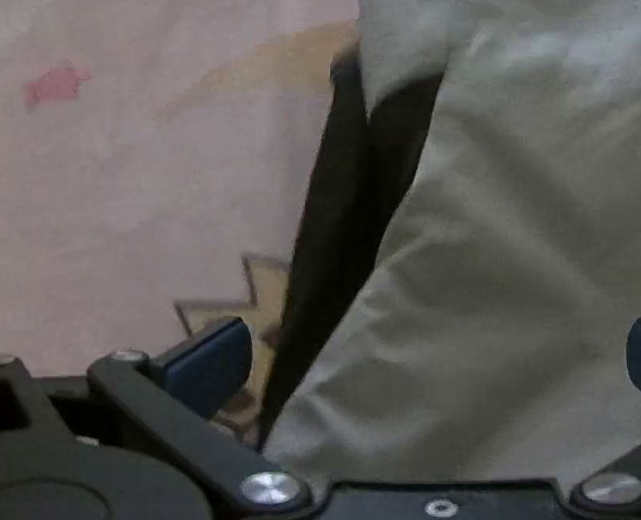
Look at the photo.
Q: How far away does point 378,507 sit from the point where this was shot? Use meters. Round it.
A: 0.06
Q: Looking at this photo, what's the depth of point 333,8? Use meters. Round it.
A: 0.33
Q: Distance of point 199,481 from the lens? Use meters. Round it.
A: 0.07
Q: I'd like the distance from the camera to point 157,48. Use meters. Round it.
A: 0.30
Q: How far into the scene is point 185,461, counting from the camera? Use meters. Round it.
A: 0.07
Q: Where along the depth axis is point 152,134, counting from the camera? Use meters. Round it.
A: 0.24
Q: what depth is point 88,241 at
Use meters. Round it.
A: 0.20
Q: Between point 157,48 and point 333,8, what's the distance? Use meters. Round it.
A: 0.11
